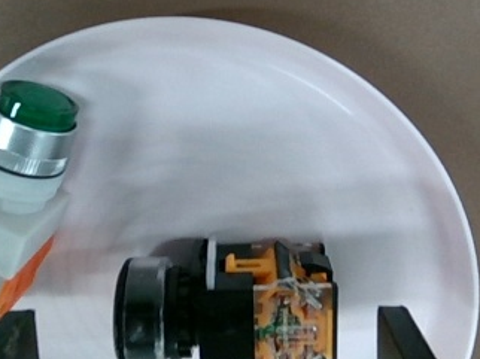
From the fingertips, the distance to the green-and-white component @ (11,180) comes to 6.8cm.
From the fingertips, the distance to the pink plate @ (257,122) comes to 6.0cm.
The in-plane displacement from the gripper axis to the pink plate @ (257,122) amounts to 1.5cm right and 5.2cm up.
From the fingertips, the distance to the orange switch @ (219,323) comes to 0.8cm.
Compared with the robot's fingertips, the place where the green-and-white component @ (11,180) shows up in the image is higher.
